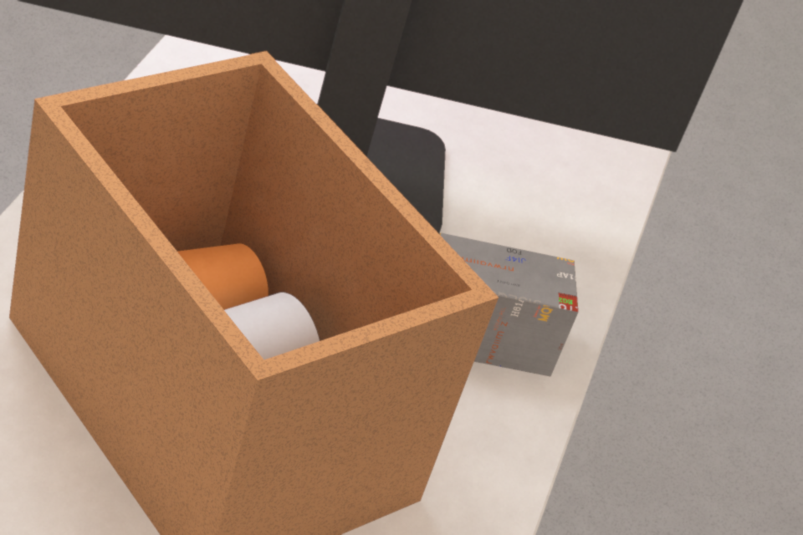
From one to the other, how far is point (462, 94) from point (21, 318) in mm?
454

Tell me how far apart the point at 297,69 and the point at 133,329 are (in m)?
0.587

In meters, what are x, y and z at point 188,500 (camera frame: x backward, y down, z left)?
(-1.129, 0.162, 0.148)

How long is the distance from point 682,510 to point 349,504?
1397 mm

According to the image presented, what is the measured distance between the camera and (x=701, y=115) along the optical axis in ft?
10.990

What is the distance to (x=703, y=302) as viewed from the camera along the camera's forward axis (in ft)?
9.487

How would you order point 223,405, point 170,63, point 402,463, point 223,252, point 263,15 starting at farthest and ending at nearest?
1. point 170,63
2. point 263,15
3. point 223,252
4. point 402,463
5. point 223,405

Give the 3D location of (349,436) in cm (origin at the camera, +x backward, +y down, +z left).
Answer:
(-112.8, 11.7, 3.6)

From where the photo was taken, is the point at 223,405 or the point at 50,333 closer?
the point at 223,405

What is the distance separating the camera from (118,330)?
45.29 inches

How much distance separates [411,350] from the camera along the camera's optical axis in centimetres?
110.1

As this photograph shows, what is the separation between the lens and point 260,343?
122.1 cm

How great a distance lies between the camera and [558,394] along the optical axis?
1.393 meters

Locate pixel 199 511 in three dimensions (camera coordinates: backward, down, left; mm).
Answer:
(-1120, 168, 139)

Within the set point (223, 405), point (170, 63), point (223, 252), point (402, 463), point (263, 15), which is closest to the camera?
point (223, 405)

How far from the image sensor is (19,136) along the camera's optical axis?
2.777m

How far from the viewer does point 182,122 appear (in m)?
1.254

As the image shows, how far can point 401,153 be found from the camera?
1.579 meters

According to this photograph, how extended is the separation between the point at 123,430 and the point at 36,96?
5.873 ft

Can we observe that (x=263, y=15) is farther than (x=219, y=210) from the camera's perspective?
Yes

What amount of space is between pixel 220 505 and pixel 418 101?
67.8cm

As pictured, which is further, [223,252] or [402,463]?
[223,252]

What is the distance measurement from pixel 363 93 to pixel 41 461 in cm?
45.6
